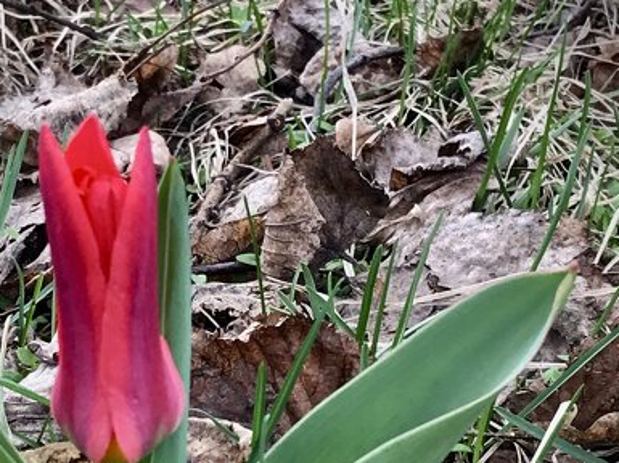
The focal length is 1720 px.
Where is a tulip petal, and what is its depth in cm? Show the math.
Location: (74, 303)
Edge pixels: (45, 126), (94, 460)
Span in the image = √((94 − 45)² + (460 − 126)²) = 338 px
Actual span ≈ 6.1 cm
Depth = focal length × actual span ÷ span in the image = 1720 × 6.1 ÷ 338 = 31.0 cm
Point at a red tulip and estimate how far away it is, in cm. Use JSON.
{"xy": [106, 296], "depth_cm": 30.6}
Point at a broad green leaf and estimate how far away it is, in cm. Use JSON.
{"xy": [174, 447], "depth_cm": 35.0}
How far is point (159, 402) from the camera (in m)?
0.323
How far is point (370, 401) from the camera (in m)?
0.343
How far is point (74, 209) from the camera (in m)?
0.297
